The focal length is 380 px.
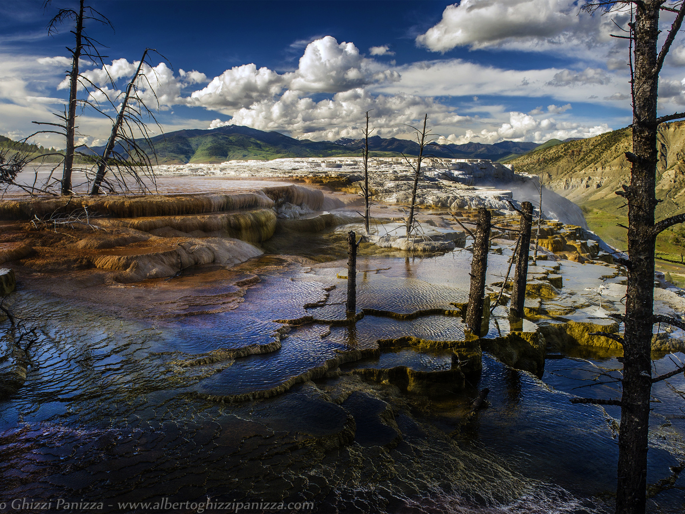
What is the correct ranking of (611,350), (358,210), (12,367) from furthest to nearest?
(358,210) → (611,350) → (12,367)

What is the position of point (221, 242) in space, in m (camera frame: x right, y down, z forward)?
(-4.58, -0.53, 14.33)

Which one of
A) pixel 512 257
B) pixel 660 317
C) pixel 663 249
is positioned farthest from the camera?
pixel 663 249

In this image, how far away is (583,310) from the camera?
11.5 meters

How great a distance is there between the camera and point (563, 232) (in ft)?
85.8

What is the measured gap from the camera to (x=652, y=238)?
347cm

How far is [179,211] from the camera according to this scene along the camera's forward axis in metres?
15.7

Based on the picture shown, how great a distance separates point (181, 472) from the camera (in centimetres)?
462

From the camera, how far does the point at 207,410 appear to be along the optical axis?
5.76 metres

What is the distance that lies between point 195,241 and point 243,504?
1068 cm

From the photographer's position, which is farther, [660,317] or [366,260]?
[366,260]

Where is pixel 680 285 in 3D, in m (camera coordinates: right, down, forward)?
(26.41, 2.25, 31.24)

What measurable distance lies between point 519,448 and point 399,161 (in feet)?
138

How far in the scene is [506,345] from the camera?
29.7 ft

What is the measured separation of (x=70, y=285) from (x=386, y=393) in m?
8.82

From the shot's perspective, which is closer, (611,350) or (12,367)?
(12,367)

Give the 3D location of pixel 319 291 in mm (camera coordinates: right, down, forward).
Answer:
(-687, 1010, 11427)

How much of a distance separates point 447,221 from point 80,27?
69.8 ft

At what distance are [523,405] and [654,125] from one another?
566 cm

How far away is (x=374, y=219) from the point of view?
885 inches

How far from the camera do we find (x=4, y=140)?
1927 inches

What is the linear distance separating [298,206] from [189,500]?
20071 mm

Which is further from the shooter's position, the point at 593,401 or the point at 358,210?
the point at 358,210
